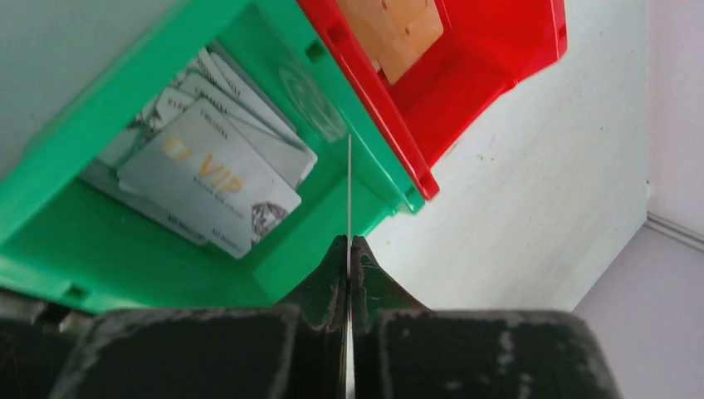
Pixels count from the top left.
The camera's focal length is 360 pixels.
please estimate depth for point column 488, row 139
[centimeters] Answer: 33.8 cm
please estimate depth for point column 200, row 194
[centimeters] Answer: 18.6 cm
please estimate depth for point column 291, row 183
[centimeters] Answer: 21.5 cm
